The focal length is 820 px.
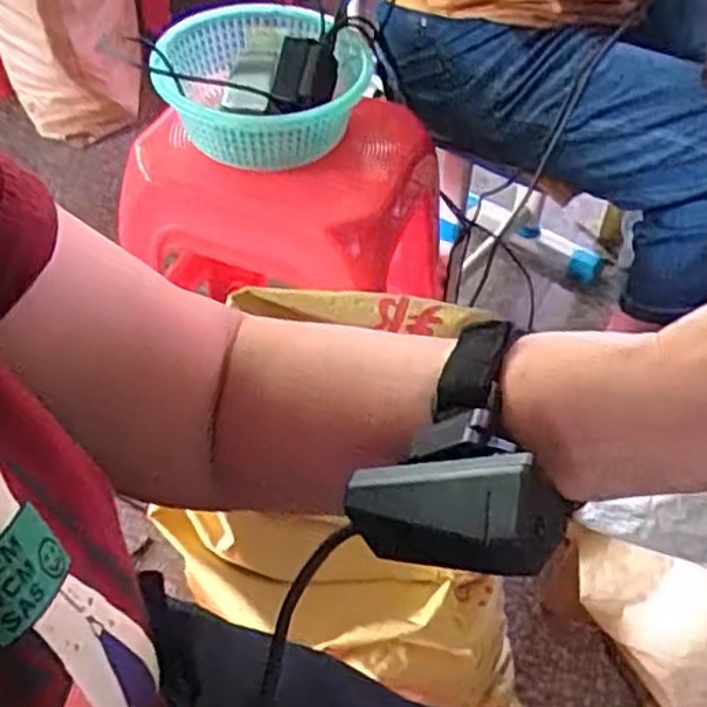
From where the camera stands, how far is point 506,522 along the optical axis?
0.245 meters

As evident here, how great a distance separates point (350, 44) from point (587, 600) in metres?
0.711

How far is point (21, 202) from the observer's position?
0.285 metres

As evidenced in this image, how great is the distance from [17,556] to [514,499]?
0.142 m

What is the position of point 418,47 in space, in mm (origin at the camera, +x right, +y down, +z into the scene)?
(84, -394, 1040)

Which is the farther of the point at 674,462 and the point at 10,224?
the point at 10,224

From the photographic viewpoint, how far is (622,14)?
1.024 m

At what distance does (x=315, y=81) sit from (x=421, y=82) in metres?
0.171

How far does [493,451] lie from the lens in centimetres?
26.4

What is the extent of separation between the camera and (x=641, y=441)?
0.845ft

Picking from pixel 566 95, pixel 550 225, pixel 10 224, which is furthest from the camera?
pixel 550 225

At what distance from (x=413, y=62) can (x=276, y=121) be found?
0.282 m

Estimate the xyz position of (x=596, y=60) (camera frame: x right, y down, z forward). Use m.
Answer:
(0.278, -0.335, 0.921)

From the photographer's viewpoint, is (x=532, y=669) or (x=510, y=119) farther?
(x=532, y=669)

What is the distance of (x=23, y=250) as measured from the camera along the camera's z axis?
0.948ft

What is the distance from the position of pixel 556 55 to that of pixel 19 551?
86.6cm

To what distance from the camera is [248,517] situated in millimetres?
906

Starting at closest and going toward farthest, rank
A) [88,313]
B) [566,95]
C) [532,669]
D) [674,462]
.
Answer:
1. [674,462]
2. [88,313]
3. [566,95]
4. [532,669]

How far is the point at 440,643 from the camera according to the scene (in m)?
0.847

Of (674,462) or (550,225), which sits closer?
(674,462)

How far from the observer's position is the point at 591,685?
1.067m

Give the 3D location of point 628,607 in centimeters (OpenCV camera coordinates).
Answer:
(30.8, 28.5, 91.4)

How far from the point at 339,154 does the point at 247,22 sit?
19.9 centimetres
